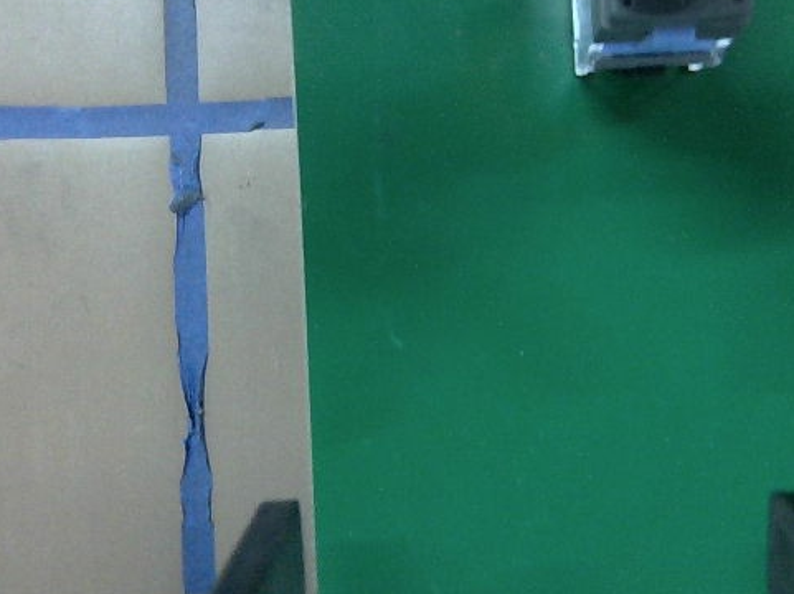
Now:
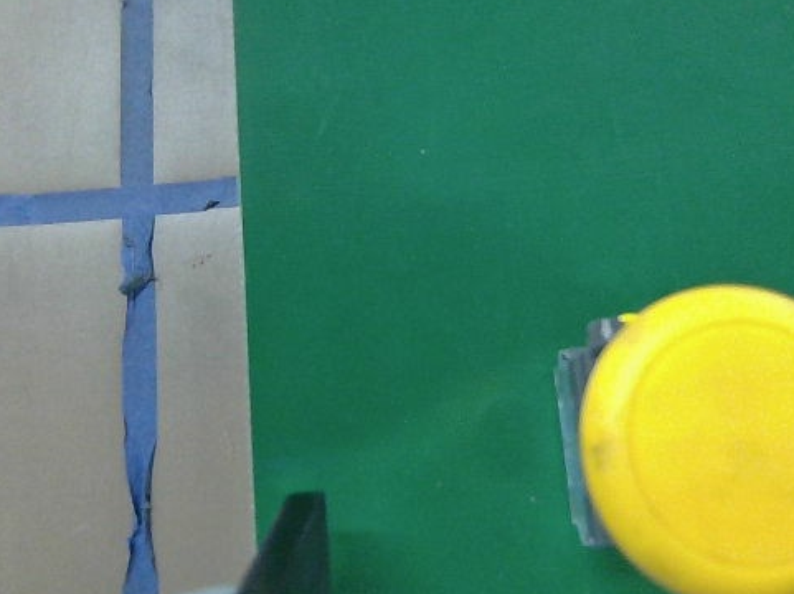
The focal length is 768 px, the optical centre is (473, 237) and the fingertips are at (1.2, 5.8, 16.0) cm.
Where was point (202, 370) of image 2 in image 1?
[251, 289]
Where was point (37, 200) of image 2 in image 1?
[85, 113]
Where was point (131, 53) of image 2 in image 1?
out of view
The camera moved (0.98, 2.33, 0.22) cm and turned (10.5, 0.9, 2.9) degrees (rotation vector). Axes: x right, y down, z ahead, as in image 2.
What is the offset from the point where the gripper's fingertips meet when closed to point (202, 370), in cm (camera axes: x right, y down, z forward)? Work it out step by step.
In image 1: (251, 289)
Lens distortion: small
With the camera's turn undone = (251, 289) rotated by (-10.5, -0.9, -2.9) degrees = (237, 446)
Disparity in y = 446 - 370 = 76 px
Pixels from centre = 446 - 237 = 209 px
Depth = (focal length * move down - pixels from centre * move ahead) / disparity = (768 * 2.33 - 209 * 0.22) / 76 = (1789.44 - 45.98) / 76 = 1743.46 / 76 = 22.9 cm
Right of the camera = (x - centre x) * depth / focal length = (202 - 473) * 22.9 / 768 = -8.1 cm
Down from the camera = (y - centre y) * depth / focal length = (370 - 237) * 22.9 / 768 = 4.0 cm
From the fingertips = (right, down, depth) - fingertips = (-8.1, 4.0, 22.9) - (1.2, 5.8, 16.0) = (-9.3, -1.8, 6.9) cm
Would the fingertips close on that exact spot? no
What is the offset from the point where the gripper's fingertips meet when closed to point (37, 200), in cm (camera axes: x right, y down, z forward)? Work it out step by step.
In image 1: (85, 113)
Lens distortion: small
With the camera's turn undone = (85, 113) rotated by (-10.5, -0.9, -2.9) degrees = (72, 274)
Disparity in y = 274 - 200 = 74 px
Pixels from centre = 274 - 237 = 37 px
Depth = (focal length * move down - pixels from centre * move ahead) / disparity = (768 * 2.33 - 37 * 0.22) / 74 = (1789.44 - 8.14) / 74 = 1781.3 / 74 = 24.1 cm
Right of the camera = (x - centre x) * depth / focal length = (37 - 473) * 24.1 / 768 = -13.7 cm
Down from the camera = (y - centre y) * depth / focal length = (200 - 237) * 24.1 / 768 = -1.2 cm
From the fingertips = (right, down, depth) - fingertips = (-13.7, -1.2, 24.1) - (1.2, 5.8, 16.0) = (-14.9, -7.0, 8.1) cm
Would the fingertips close on that exact spot? no
